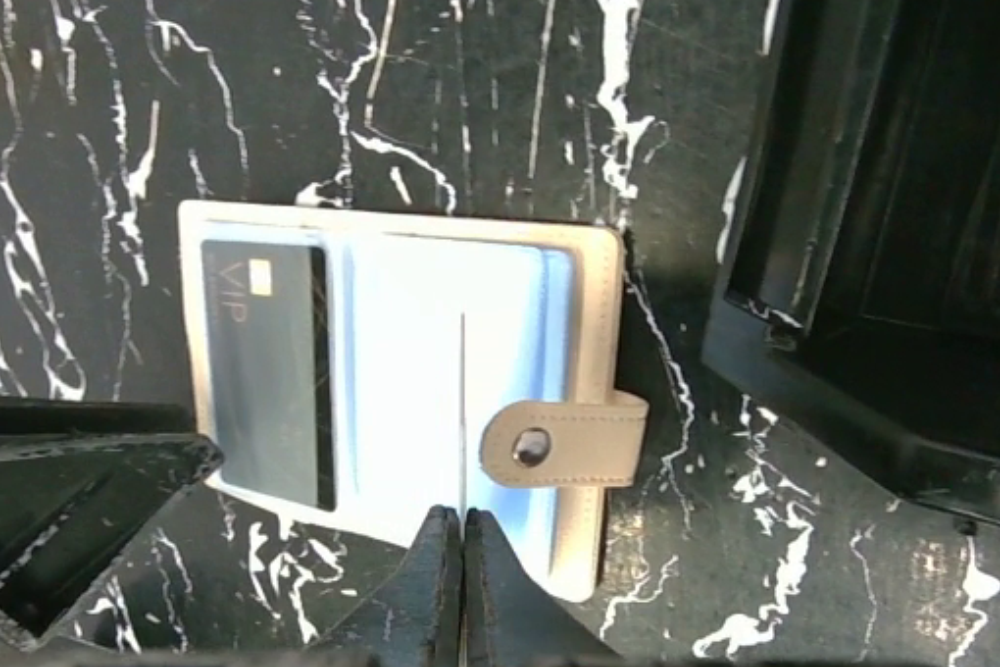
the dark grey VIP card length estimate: 3.3 inches
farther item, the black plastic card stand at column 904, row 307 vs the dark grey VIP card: the dark grey VIP card
